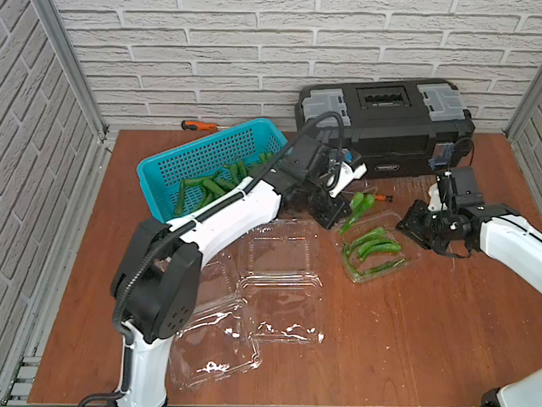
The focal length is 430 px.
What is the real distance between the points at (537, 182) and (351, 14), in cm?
67.5
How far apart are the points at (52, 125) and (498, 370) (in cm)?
110.0
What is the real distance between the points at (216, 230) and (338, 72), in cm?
69.8
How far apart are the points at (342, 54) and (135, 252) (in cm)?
77.4
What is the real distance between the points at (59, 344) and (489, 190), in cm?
105.0
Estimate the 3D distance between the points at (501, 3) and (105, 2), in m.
0.90
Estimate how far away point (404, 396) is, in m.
0.81
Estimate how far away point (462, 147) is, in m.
1.04
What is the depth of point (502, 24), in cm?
102.0
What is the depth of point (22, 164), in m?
0.90
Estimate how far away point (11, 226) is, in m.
0.87
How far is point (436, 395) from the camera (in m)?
0.81
